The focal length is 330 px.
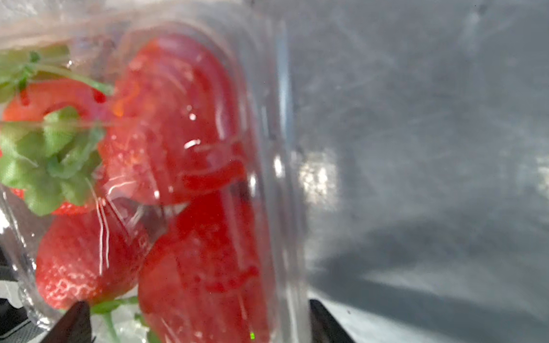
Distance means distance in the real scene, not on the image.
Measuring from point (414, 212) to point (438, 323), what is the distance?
3.1 cm

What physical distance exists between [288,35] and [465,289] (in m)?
0.072

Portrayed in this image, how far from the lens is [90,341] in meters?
0.089

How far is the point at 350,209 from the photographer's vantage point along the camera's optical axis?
9.5 centimetres

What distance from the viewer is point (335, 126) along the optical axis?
8.6 centimetres

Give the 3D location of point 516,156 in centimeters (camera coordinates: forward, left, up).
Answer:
(7.9, -4.7, 0.4)

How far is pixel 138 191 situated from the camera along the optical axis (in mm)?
76

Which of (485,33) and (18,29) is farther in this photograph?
(18,29)

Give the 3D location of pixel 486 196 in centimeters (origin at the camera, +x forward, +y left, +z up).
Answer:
(8.4, -4.4, -0.4)

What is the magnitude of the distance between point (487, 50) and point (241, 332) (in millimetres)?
77

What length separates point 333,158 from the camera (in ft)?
0.295

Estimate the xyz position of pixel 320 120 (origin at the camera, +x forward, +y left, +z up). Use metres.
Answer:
(0.086, -0.011, 0.012)

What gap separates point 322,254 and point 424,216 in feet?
0.095

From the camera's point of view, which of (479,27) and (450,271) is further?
(450,271)

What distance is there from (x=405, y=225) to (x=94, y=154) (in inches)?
3.16

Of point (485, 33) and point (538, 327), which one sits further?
point (538, 327)

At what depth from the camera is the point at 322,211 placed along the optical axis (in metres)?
0.098

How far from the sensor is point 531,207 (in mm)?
83

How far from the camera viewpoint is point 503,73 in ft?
0.238

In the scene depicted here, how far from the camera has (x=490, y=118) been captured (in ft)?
0.252
